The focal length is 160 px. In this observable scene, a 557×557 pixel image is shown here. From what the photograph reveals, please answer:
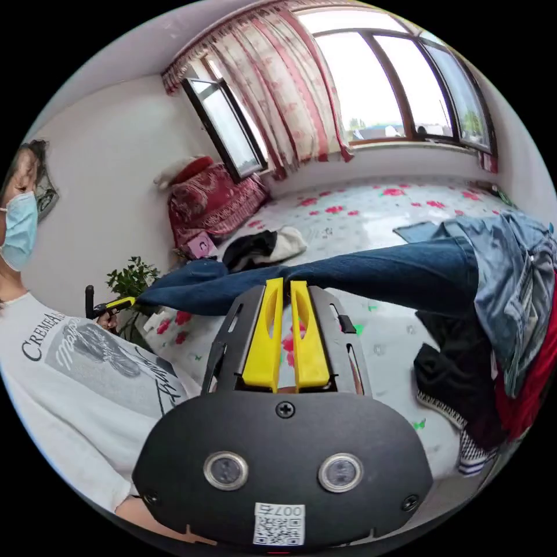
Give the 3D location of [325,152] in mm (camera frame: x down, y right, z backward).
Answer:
(-1211, 423, -1160)

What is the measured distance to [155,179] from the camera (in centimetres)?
103.0

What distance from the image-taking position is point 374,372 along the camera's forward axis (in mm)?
330

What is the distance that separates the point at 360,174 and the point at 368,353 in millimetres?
1611

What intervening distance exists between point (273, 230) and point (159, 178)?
119.0 centimetres

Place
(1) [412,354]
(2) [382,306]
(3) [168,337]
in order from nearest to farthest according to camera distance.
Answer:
(1) [412,354], (2) [382,306], (3) [168,337]

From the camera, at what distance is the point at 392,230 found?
0.67m

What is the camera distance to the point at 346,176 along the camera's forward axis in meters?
1.31

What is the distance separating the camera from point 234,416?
4.2 centimetres

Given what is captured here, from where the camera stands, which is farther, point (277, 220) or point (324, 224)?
point (277, 220)

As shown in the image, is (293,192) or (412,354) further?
(293,192)

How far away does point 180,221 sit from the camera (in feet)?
4.14

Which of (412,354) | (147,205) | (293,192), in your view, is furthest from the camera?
(293,192)

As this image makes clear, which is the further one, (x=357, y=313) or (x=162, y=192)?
(x=162, y=192)

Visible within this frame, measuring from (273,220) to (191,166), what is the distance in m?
0.91

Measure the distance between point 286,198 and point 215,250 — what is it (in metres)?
0.94

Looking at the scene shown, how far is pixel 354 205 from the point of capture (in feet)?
3.25

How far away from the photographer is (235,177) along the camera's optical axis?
1326 millimetres

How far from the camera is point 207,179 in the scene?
1.15m

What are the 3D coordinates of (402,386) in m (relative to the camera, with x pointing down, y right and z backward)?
(0.236, 0.291, -0.277)

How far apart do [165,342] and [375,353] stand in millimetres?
945

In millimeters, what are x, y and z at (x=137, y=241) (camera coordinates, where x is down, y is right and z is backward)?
(-396, -1258, -1091)

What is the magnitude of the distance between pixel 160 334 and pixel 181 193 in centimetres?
108.6
